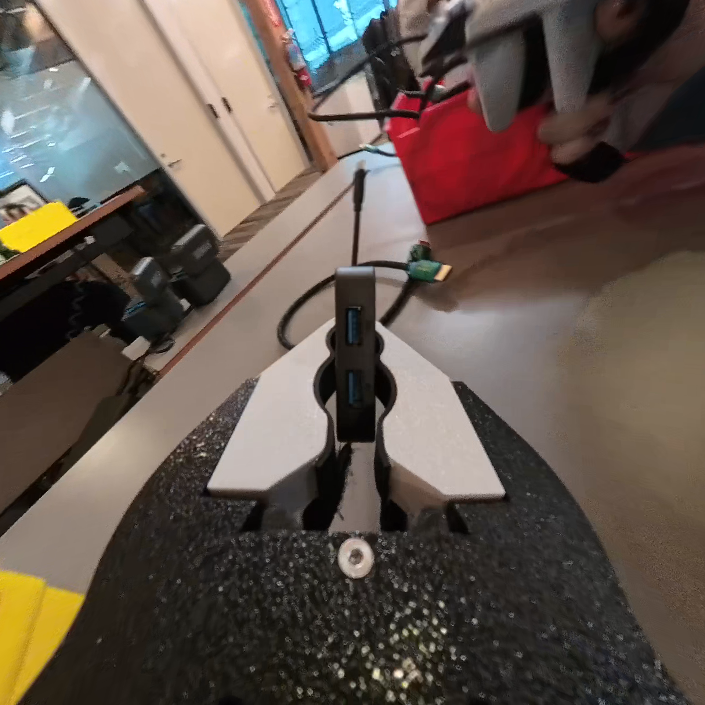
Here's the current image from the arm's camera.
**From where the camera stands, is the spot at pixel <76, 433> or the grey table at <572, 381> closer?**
the grey table at <572, 381>

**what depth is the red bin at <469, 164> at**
about 28.5 cm

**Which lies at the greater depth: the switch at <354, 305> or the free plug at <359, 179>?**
the free plug

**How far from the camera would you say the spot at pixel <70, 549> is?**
about 21.8 cm

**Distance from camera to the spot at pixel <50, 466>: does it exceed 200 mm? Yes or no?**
yes

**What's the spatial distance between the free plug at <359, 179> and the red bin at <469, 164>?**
about 27.5 cm

